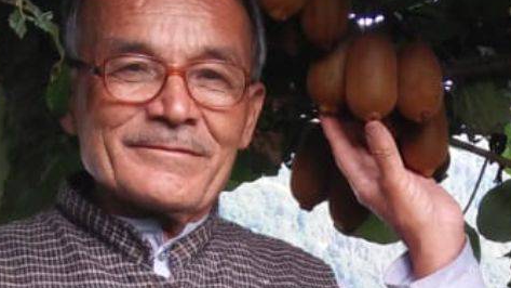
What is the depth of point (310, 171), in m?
1.292
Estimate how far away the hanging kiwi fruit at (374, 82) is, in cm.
119.4
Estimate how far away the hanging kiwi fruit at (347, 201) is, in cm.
130.9
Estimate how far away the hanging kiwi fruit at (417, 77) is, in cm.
120.1
